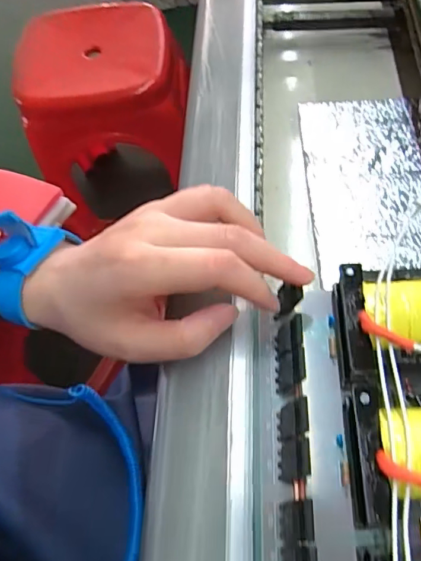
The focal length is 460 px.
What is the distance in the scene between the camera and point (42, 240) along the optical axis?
0.259 m

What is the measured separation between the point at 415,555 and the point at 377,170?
0.317m

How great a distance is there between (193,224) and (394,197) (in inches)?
9.71

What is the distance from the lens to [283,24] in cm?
47.6

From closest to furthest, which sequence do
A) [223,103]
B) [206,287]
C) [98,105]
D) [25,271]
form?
[206,287]
[25,271]
[223,103]
[98,105]

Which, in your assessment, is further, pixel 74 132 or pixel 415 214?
pixel 74 132

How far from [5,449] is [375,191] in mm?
356

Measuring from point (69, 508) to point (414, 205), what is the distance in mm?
350

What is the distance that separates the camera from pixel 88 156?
89.9 cm

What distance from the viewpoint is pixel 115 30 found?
85.0 cm

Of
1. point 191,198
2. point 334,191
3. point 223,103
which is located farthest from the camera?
point 334,191

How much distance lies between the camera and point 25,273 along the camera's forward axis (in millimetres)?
252

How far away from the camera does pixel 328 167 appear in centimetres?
41.4

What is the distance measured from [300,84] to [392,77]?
0.336ft

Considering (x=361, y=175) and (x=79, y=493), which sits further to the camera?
(x=361, y=175)

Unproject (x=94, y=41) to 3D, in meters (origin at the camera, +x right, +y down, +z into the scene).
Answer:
(-0.207, -0.442, 0.863)

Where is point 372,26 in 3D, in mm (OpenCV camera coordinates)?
(180, -285, 474)

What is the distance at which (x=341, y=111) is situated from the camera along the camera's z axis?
17.25 inches

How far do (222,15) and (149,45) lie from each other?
518 millimetres

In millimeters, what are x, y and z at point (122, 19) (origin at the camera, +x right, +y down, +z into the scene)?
(-157, -483, 853)

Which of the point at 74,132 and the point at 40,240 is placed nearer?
the point at 40,240

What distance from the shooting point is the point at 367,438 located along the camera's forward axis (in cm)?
18.7

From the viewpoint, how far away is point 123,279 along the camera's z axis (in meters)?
0.207
